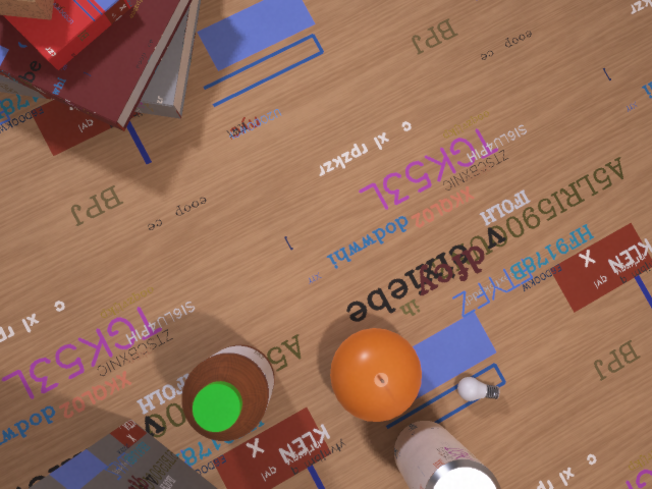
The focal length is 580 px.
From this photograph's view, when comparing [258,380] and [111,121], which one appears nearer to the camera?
[258,380]

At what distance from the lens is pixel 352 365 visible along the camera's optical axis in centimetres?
45.0

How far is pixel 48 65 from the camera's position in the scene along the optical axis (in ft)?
1.544

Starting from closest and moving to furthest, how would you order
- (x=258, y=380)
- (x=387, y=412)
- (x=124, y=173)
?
(x=258, y=380)
(x=387, y=412)
(x=124, y=173)

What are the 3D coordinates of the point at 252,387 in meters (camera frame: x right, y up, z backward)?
(-0.051, -0.099, -0.405)

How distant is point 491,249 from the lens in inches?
20.69

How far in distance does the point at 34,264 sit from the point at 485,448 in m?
0.422

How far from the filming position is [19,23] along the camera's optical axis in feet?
1.484

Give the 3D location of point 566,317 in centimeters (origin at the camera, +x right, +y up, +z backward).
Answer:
(21.9, -6.6, -52.2)

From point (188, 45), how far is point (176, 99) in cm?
5.5

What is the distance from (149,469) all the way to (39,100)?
328mm

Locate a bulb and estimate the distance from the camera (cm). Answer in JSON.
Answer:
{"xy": [477, 389], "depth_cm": 49.4}

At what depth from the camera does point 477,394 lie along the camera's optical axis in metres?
0.494

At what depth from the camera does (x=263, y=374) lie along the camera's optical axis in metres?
0.426

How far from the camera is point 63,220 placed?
0.515 metres

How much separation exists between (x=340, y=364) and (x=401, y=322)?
3.31 inches

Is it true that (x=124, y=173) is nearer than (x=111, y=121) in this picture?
No

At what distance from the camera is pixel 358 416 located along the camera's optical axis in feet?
1.508

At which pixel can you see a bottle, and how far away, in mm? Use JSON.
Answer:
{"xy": [228, 392], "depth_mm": 378}
